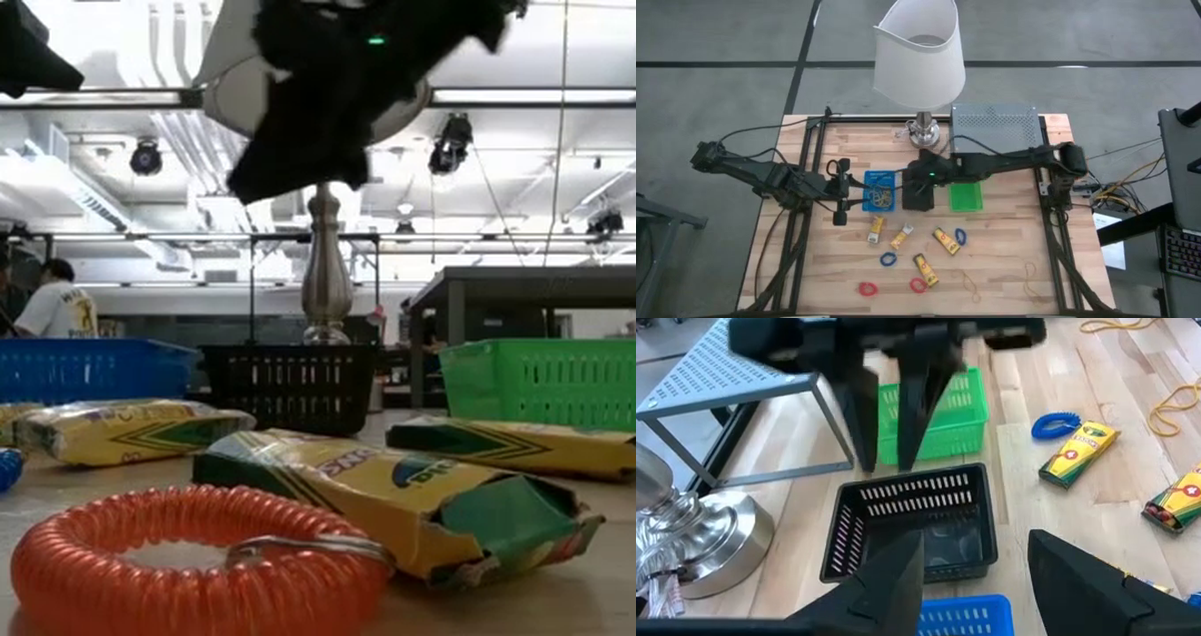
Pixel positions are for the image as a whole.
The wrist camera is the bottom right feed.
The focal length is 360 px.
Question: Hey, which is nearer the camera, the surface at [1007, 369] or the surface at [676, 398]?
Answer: surface at [676, 398]

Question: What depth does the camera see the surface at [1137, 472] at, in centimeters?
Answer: 36.6

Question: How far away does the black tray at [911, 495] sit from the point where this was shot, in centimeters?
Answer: 38.5

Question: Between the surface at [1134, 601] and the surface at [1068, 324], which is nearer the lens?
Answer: surface at [1134, 601]

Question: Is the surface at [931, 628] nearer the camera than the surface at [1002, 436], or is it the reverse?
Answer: surface at [931, 628]

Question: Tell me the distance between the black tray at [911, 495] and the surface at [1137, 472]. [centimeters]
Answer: 24.2

